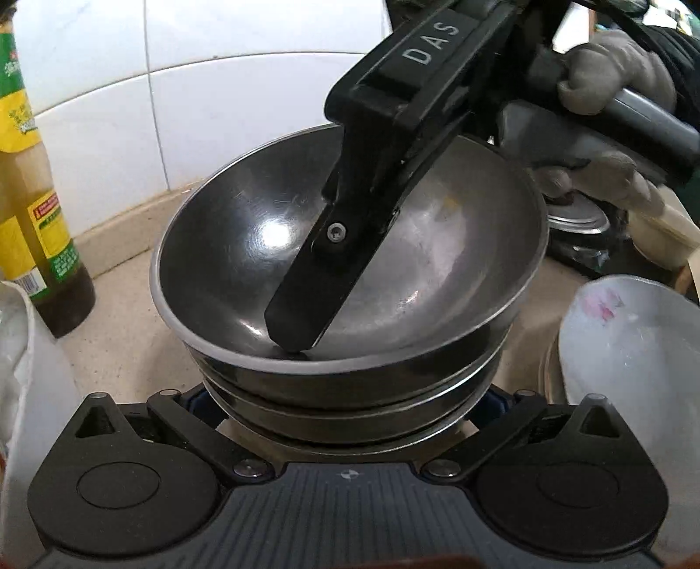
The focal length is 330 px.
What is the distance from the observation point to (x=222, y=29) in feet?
0.749

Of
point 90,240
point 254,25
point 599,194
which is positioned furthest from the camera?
point 254,25

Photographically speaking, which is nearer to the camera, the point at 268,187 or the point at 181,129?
the point at 268,187

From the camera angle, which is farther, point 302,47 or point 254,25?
point 302,47

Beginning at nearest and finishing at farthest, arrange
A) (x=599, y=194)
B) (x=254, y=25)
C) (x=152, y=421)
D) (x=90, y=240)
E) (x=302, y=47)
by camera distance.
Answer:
(x=152, y=421)
(x=599, y=194)
(x=90, y=240)
(x=254, y=25)
(x=302, y=47)

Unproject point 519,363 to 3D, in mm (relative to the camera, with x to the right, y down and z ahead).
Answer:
(89, 37, 152)

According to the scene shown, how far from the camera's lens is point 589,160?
0.320ft

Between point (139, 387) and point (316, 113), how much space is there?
355mm

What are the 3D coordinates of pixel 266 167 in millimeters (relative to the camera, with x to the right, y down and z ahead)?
(-37, -55, 133)

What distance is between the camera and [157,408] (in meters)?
0.078

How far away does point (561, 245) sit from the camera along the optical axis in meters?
0.234

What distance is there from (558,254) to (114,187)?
397mm

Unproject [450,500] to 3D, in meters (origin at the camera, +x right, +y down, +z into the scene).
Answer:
(0.018, 0.037, 0.047)

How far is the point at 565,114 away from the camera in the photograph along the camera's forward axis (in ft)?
0.310

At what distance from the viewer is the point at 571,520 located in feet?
0.115

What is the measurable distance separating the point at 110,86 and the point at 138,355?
23.6 cm

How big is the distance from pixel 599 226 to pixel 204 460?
36.8 centimetres

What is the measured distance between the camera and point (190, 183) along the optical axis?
11.45 inches

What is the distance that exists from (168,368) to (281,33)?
0.351 metres

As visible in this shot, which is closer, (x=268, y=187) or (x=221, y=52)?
(x=268, y=187)

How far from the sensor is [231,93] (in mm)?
276

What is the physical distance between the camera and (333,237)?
8.6cm

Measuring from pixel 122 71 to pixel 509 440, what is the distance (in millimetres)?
355
